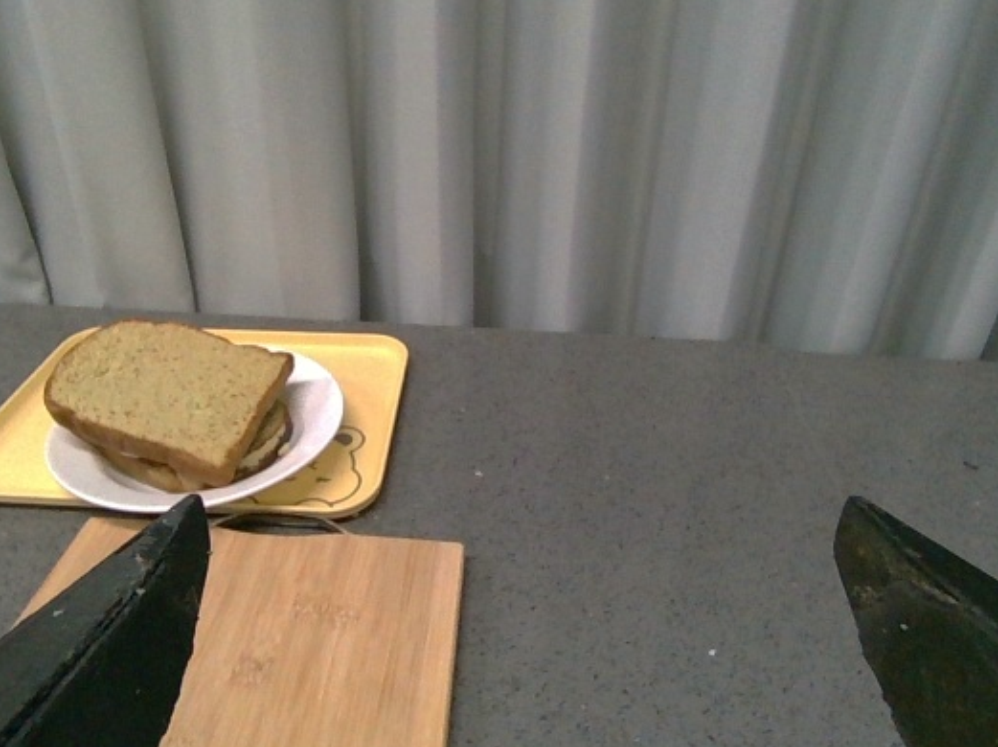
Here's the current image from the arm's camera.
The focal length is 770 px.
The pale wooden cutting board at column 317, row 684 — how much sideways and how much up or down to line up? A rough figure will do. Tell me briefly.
It needs 7 centimetres to the left and 26 centimetres down.
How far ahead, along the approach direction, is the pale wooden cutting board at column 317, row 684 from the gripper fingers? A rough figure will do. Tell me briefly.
Around 16 centimetres to go.
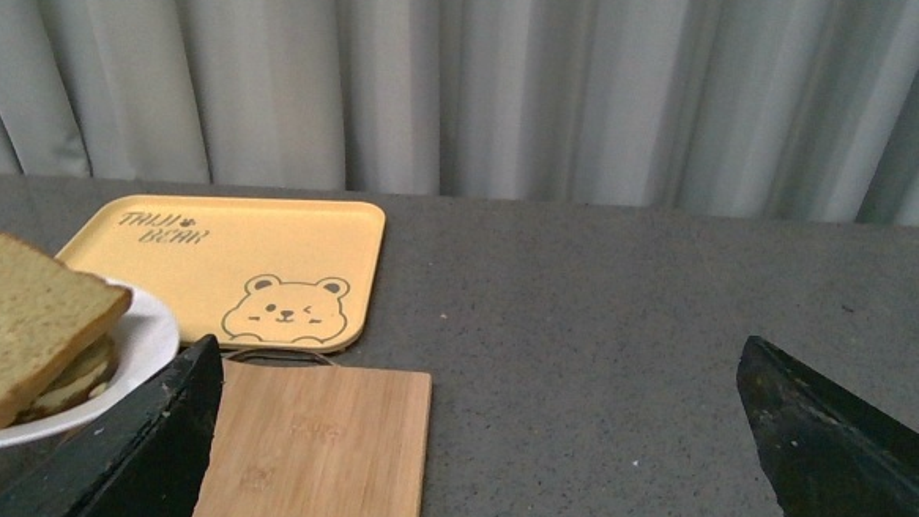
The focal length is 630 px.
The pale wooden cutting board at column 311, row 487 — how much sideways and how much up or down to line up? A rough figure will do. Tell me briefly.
It needs 7 centimetres to the left and 26 centimetres down.
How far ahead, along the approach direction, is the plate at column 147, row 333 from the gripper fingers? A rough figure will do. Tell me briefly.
Around 24 centimetres to go.
